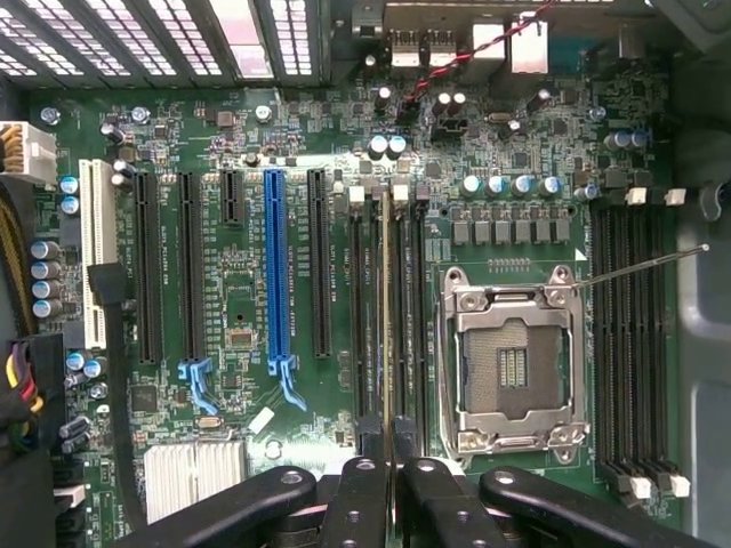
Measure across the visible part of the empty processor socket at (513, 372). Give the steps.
Actual size ~ 8.4 cm
Endpoints: (511, 285), (515, 451)
Apparent size = sqrt((515 - 511)**2 + (451 - 285)**2) = 166 px
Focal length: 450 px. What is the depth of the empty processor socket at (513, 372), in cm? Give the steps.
Depth = focal length * actual size / apparent size = 450 * 8.4 / 166 = 22.8 cm
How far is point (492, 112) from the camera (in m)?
0.230
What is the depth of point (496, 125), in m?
0.230
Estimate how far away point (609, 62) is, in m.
0.217
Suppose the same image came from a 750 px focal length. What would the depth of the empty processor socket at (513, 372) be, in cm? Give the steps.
Depth = focal length * actual size / apparent size = 750 * 8.4 / 166 = 38.0 cm
